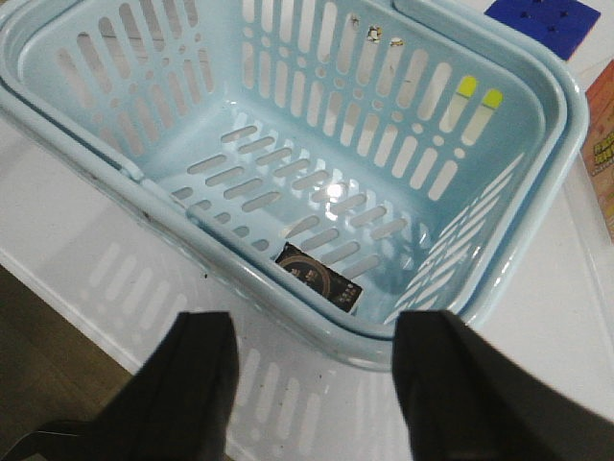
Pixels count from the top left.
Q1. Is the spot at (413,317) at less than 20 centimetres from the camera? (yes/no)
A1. yes

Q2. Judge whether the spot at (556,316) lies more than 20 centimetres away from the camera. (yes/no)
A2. yes

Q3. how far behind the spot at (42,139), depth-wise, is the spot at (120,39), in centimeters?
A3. around 9.8 centimetres

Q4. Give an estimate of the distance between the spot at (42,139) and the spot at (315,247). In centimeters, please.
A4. around 23.3 centimetres

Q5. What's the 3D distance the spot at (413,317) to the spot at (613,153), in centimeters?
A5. around 42.5 centimetres

